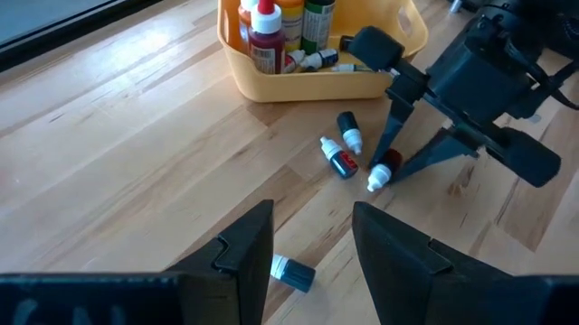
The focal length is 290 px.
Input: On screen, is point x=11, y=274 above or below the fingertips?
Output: below
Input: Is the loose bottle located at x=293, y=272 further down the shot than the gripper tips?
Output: yes
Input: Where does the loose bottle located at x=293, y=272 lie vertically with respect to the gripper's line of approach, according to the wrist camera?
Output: down: 0.102 m
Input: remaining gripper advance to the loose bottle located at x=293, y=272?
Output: 0.091 m
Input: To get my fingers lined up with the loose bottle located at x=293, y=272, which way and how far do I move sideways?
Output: left: 0.009 m
